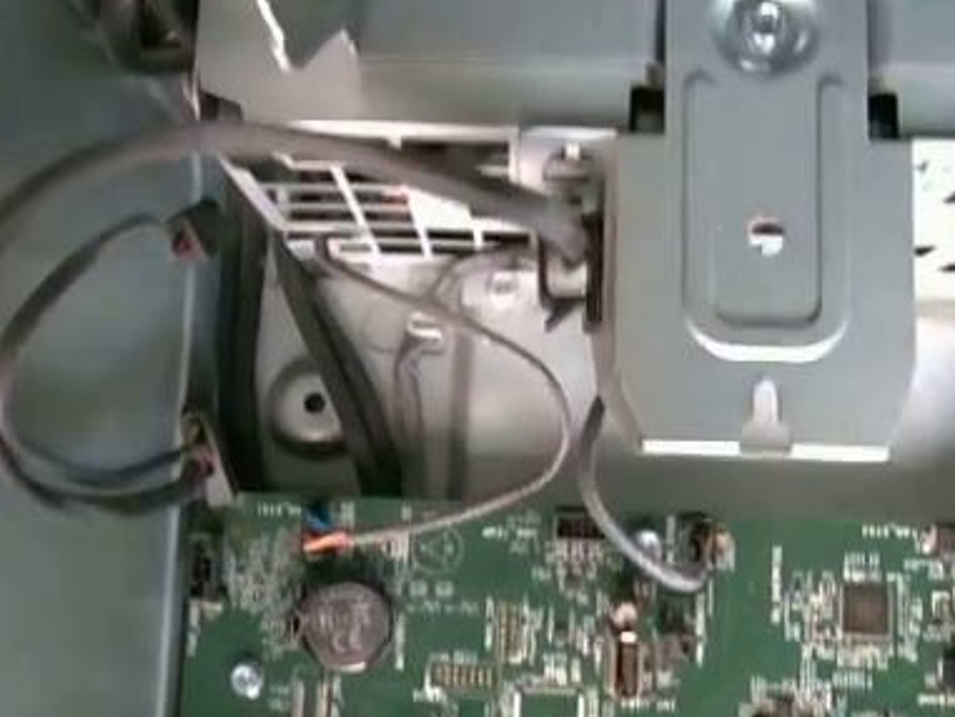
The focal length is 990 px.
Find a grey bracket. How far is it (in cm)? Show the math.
Pixel: (753, 337)
Opposite edges: (610, 200), (911, 200)
Span in the image = 911 - 610 = 301 px
True span ≈ 4.8 cm
Distance from the camera = focal length * true span / span in the image = 990 * 4.8 / 301 = 15.8 cm
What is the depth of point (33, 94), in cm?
16.1
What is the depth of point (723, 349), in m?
0.16
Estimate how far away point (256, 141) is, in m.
0.14
